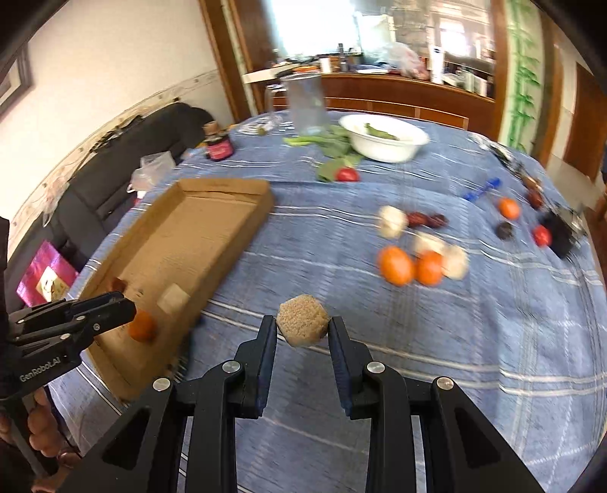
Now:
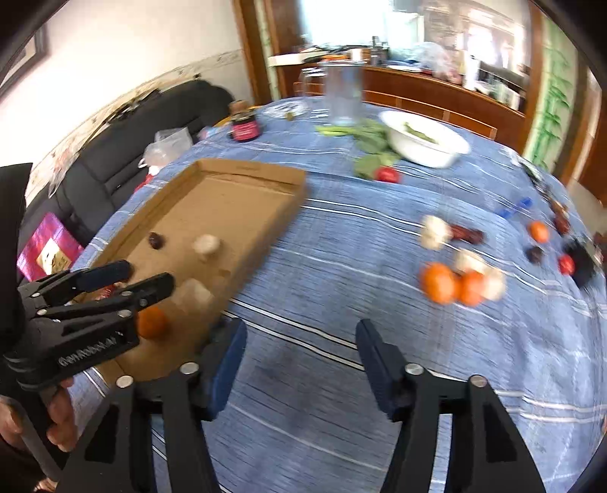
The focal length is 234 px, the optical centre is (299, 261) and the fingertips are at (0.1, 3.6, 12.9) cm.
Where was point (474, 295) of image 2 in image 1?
[435, 275]
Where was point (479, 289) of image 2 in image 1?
[439, 268]
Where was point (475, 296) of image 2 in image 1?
[436, 276]
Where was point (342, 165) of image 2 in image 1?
[305, 172]
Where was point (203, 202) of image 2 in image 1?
[184, 218]
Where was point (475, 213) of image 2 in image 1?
[435, 199]
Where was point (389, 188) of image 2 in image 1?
[348, 187]
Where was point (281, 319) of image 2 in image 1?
[250, 313]
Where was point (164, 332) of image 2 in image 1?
[152, 334]
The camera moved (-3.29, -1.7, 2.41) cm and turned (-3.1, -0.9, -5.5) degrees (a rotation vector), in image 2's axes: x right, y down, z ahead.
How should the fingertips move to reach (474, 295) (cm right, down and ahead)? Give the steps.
Same point in image 1: (435, 275)
Lens distortion: too large to triangulate
Depth by eye: about 16.4 cm
Right of the camera: about 15.6 cm
Down from the camera: about 3.0 cm
From the fingertips = (right, down, depth) - fingertips = (15.6, 3.0, 16.4) - (0.1, 3.6, 12.9) = (15.5, -0.6, 3.5) cm
Between the fingers? no
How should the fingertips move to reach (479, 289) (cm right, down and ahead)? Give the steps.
Same point in image 1: (439, 268)
Lens distortion: too large to triangulate
Depth by eye: about 16.2 cm
Right of the camera: about 16.0 cm
Down from the camera: about 2.5 cm
From the fingertips = (right, down, depth) - fingertips = (16.0, 2.5, 16.2) - (0.1, 3.6, 12.9) = (15.9, -1.1, 3.3) cm
Between the fingers? no
